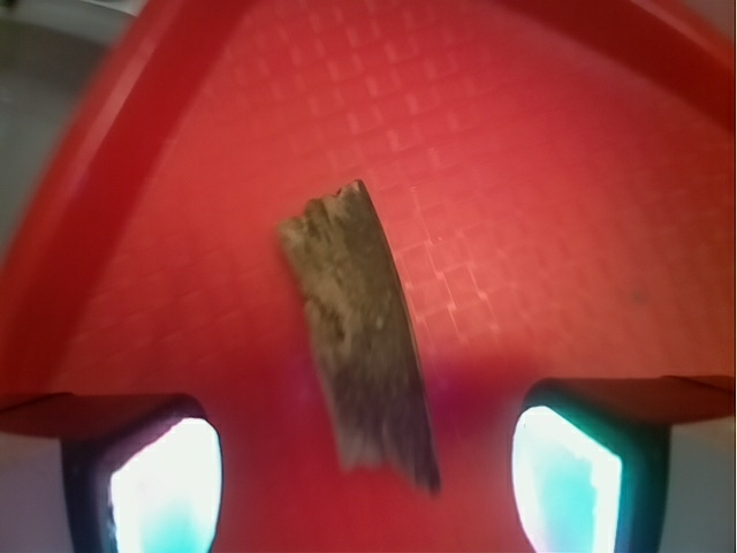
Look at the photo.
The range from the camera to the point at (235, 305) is 104 millimetres.
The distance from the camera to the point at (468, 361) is 103 millimetres.
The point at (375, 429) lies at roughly 101 millimetres from the camera.
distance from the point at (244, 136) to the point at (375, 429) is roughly 89 millimetres
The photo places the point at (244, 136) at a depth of 107 millimetres.
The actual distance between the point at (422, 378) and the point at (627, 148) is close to 90 millimetres.
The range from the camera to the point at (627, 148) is 106 millimetres.
